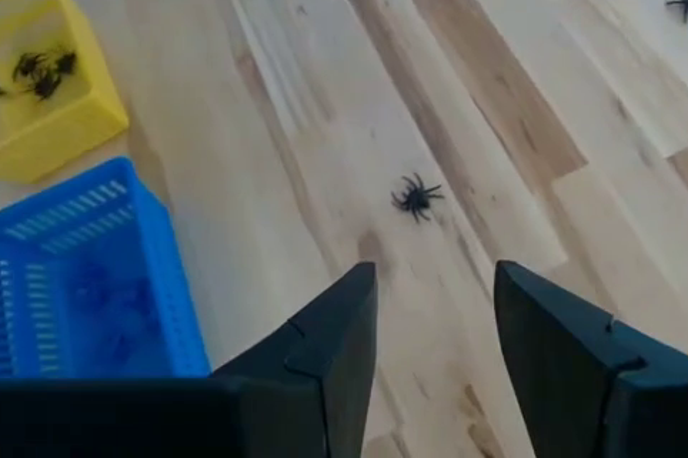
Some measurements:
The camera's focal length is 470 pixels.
Is it true that the part of the blue basket at pixel (x=77, y=306) is anywhere but the right half of the image?
(A) yes
(B) no
Answer: A
If this photo were flipped left to right, which half would the part of the yellow basket at pixel (x=39, y=130) appear in, left or right?
(A) right
(B) left
Answer: A
Using clock directions with 12 straight ahead, is the blue basket at pixel (x=77, y=306) nearer 3 o'clock or 9 o'clock for someone in front of the camera facing it?
(A) 3 o'clock
(B) 9 o'clock
Answer: A
